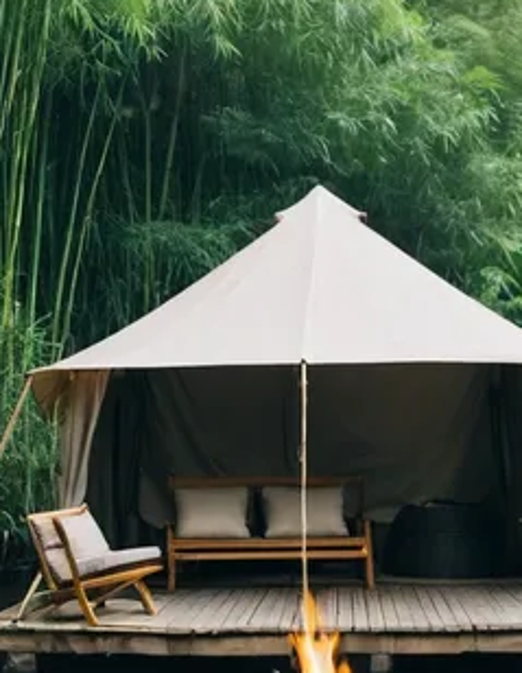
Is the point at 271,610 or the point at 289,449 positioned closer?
the point at 271,610

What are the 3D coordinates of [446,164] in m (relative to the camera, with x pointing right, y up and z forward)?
(1.25, 1.15, 11.06)

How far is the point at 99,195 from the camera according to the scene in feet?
33.3

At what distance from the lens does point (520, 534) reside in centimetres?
838

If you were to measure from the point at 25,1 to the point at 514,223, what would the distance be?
171 inches

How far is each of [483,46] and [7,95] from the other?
19.6 ft

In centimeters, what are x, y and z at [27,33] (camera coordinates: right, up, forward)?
(-124, 161, 889)

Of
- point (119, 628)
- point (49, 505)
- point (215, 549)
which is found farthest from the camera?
point (49, 505)

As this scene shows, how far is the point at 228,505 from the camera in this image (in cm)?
810

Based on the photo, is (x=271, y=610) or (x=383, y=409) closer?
(x=271, y=610)

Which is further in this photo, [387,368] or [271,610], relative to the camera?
[387,368]

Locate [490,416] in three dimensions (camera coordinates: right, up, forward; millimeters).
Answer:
(1247, -433, 8885)

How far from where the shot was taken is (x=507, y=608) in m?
6.92

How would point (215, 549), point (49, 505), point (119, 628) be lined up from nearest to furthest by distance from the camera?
1. point (119, 628)
2. point (215, 549)
3. point (49, 505)

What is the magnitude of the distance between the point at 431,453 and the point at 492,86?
13.1ft

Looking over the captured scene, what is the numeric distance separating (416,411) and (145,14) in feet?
8.43

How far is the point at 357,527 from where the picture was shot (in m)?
8.71

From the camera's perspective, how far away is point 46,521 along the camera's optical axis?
258 inches

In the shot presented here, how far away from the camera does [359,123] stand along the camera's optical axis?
1030 cm

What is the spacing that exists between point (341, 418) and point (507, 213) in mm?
3002

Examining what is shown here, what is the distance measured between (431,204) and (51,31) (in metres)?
3.11

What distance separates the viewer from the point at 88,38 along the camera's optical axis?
32.1ft

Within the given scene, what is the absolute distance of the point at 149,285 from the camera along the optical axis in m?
10.1
